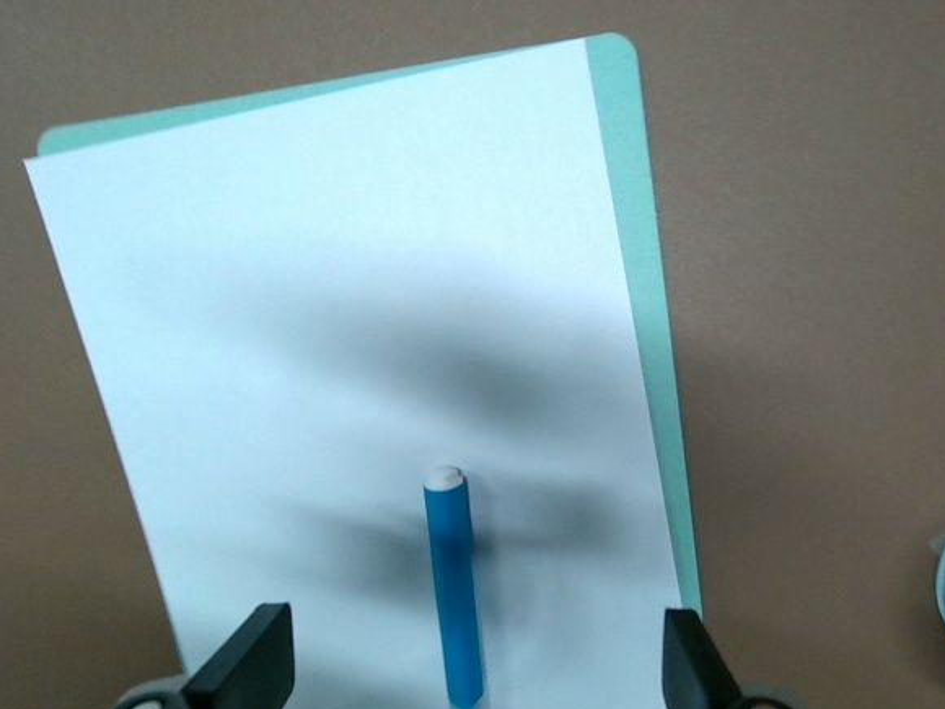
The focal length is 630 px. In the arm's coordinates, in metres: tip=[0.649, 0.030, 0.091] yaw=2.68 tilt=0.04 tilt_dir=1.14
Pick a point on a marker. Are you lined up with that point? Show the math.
Marker: at (447, 497)
Where the gripper would land: (496, 507)
Gap right in the picture ≈ -0.018 m
Gap up in the picture ≈ 0.008 m
Picture right, in the arm's axes = (cos(yaw), sin(yaw)) = (cos(2.68), sin(2.68)) = (-0.895, 0.445)
Picture up, in the arm's axes = (-sin(yaw), cos(yaw)) = (-0.445, -0.895)
Move = gap right × picture right + gap up × picture up = -0.018 × (-0.895, 0.445) + 0.008 × (-0.445, -0.895) = (0.013, -0.015) m
Target = tip + move = (0.649, 0.030) + (0.013, -0.015) = (0.662, 0.015) m
Length of the move = √(0.013² + (-0.015)²) = 0.01985 m
Lined up (within 0.02 m)? 0.01985 < 0.02, so yes
